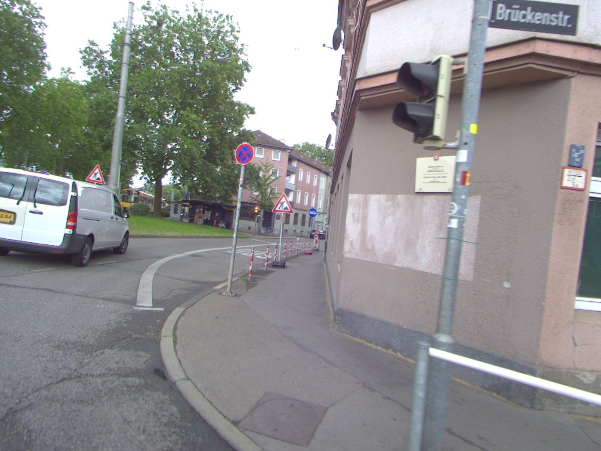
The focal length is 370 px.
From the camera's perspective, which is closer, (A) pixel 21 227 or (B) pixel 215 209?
(A) pixel 21 227

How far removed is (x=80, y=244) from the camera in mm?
8009

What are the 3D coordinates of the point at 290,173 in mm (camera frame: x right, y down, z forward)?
(-1578, -8210, 61551)

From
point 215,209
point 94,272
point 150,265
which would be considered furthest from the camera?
point 215,209

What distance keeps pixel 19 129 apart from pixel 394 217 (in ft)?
186

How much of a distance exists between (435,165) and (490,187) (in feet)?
2.23

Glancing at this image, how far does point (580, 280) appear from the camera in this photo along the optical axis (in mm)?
3620

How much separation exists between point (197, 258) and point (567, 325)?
11710mm

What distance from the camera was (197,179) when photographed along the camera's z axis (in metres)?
32.0

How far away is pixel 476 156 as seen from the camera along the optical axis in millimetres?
2606

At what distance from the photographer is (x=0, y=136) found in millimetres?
48594

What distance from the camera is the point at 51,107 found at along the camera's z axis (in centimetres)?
4664

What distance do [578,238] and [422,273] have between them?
1.57 meters

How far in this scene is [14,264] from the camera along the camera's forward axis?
7.40 m

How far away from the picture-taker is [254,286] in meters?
8.80

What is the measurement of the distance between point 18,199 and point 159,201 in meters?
31.7

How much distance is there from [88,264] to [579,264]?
9433mm

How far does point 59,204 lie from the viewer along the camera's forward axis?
7.37 metres

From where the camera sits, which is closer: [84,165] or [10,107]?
[10,107]

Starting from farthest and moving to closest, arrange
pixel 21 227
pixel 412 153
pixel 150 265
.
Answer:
pixel 150 265 > pixel 21 227 > pixel 412 153

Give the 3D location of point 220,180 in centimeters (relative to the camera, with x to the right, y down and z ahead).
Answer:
(-751, -400, 3489)

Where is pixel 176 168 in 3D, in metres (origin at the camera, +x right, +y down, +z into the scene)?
(-10.50, -4.63, 31.54)
